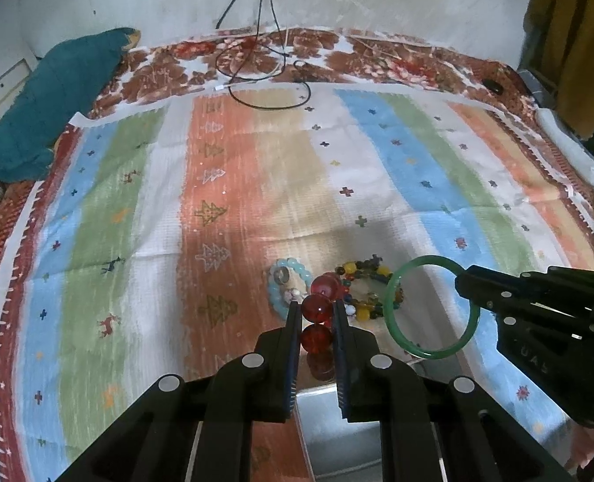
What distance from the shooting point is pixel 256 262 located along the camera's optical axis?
0.30 metres

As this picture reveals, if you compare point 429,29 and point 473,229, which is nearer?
point 473,229

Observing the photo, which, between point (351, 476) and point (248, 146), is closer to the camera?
point (351, 476)

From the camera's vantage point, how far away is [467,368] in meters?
0.23

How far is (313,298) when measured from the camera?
0.12m

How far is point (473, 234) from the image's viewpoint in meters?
0.34

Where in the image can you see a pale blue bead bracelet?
[286,282]

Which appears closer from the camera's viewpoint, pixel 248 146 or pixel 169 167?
pixel 169 167

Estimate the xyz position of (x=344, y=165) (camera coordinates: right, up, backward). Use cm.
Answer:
(7.3, 11.8, -40.8)

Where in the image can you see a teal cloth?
(50, 102)

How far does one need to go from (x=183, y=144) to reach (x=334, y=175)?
0.26 meters

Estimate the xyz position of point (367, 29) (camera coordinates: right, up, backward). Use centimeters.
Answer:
(23.5, 75.6, -72.5)

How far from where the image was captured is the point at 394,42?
0.72m

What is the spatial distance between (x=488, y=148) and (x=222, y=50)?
76.7cm

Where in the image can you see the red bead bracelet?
(318, 306)

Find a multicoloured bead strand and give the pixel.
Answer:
[364,288]

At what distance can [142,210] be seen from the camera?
33.6 centimetres

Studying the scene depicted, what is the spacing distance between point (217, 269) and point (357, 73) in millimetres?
649

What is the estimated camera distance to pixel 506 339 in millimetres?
95

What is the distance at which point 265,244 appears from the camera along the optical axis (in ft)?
1.05

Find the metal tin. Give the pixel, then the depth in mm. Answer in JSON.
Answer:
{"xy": [342, 434], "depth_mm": 203}

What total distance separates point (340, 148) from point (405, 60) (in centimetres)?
57.8
